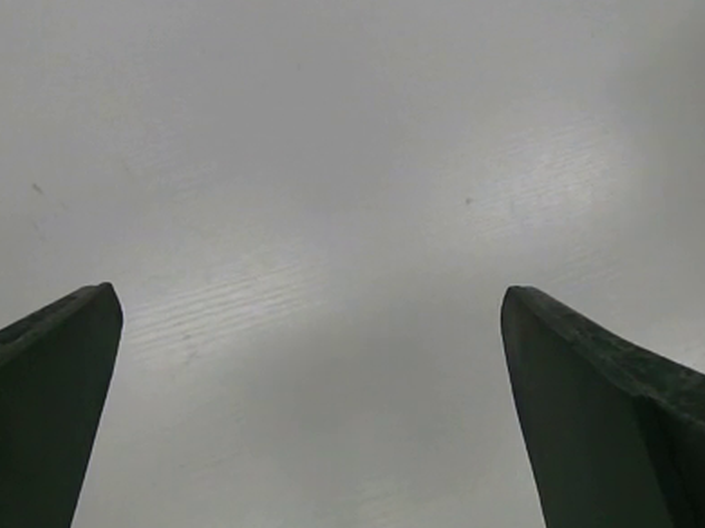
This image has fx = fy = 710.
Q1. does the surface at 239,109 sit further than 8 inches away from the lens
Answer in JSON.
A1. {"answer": true}

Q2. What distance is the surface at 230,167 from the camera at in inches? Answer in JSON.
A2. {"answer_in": 16.8}

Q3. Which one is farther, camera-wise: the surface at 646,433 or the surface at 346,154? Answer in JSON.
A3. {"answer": "surface at 346,154"}

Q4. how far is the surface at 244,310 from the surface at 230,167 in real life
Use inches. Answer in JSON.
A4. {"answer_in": 3.4}

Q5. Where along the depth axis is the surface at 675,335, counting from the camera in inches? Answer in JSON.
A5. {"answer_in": 17.4}

